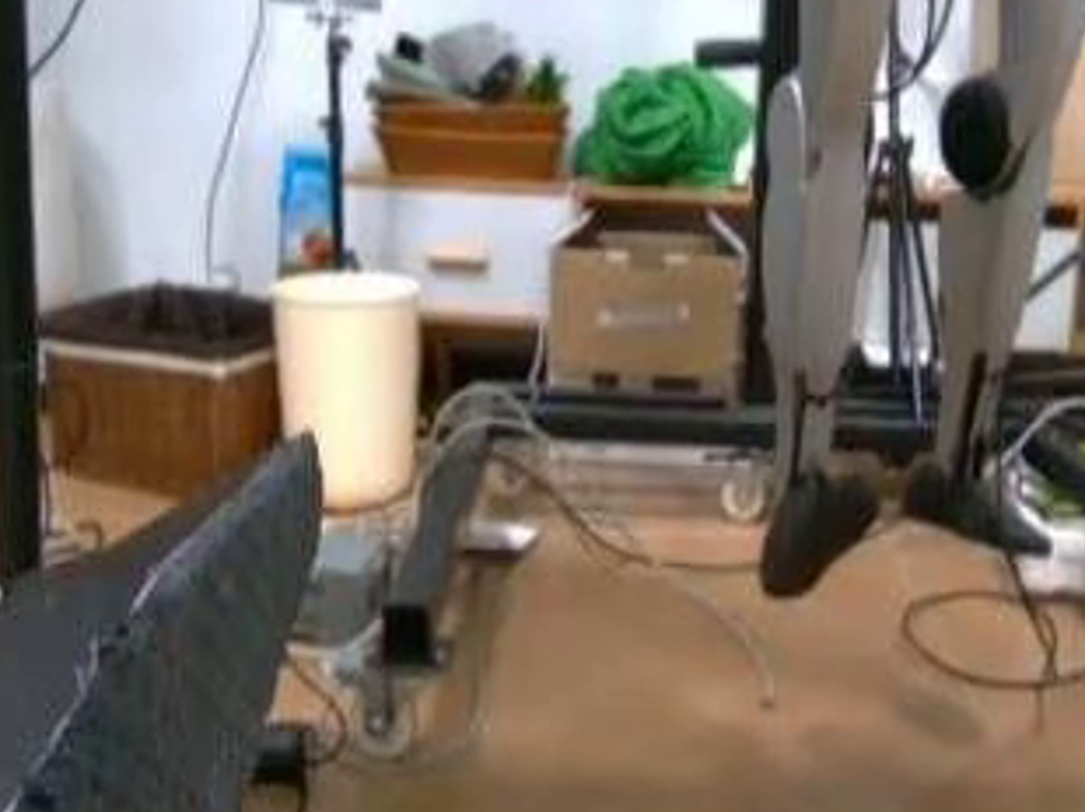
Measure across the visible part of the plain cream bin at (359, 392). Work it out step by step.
Physical size ≈ 21.6 cm
Opposite edges: (281, 392), (418, 392)
Apparent size = 418 − 281 = 137 px
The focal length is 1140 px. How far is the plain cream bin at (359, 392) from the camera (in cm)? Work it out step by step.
Distance = focal length × physical size ÷ apparent size = 1140 × 21.6 ÷ 137 = 179.7 cm
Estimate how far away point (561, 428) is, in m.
1.891
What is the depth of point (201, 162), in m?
2.550
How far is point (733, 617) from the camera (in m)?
1.599
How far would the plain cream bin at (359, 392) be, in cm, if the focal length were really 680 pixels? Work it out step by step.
Distance = focal length × physical size ÷ apparent size = 680 × 21.6 ÷ 137 = 107.2 cm
